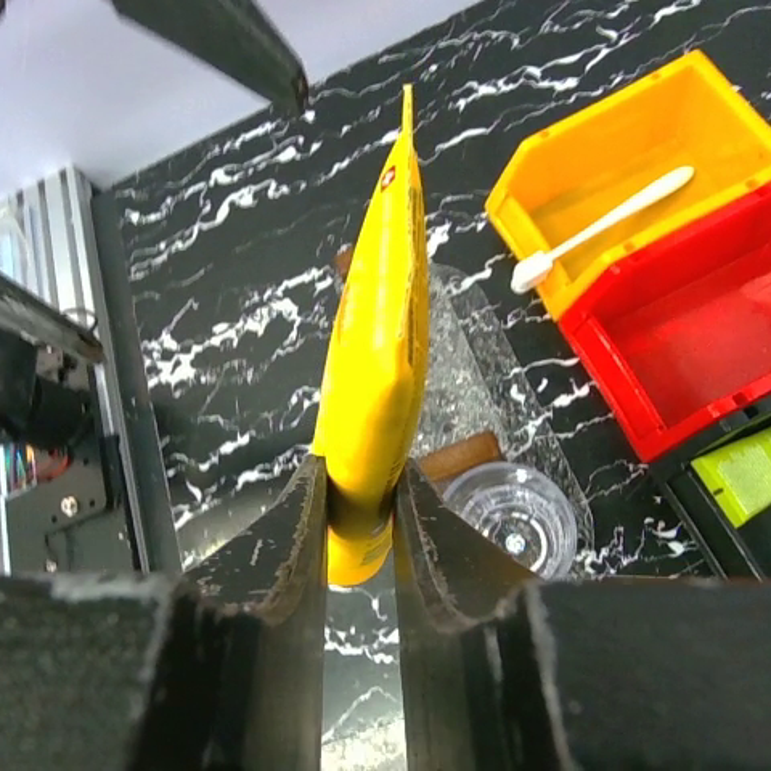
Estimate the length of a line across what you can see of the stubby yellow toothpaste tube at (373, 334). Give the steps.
Actual size ~ 1.4 cm
Edge pixels: (335, 329), (427, 343)
Size in the image = sqrt((427 - 335)**2 + (343 - 329)**2) = 93 px
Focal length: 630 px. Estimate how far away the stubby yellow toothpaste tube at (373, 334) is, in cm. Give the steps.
Depth = focal length * actual size / size in the image = 630 * 1.4 / 93 = 9.5 cm
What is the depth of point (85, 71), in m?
0.62
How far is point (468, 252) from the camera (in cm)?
53.9
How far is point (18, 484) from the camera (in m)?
0.59
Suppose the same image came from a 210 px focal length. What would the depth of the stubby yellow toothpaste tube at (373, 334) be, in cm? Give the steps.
Depth = focal length * actual size / size in the image = 210 * 1.4 / 93 = 3.2 cm
